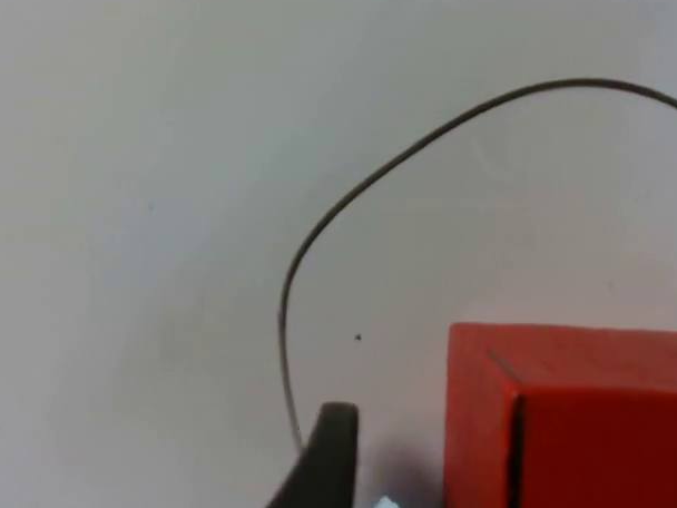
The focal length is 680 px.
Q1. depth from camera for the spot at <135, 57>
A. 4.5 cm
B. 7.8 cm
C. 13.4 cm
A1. C.

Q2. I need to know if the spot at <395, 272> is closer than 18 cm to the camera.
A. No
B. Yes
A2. B.

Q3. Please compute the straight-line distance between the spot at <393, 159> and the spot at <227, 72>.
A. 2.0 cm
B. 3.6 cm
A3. B.

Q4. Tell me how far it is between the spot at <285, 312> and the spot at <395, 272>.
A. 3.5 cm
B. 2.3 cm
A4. B.

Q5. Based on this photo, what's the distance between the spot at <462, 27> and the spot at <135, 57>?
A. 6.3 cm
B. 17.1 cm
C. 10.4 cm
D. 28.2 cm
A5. A.

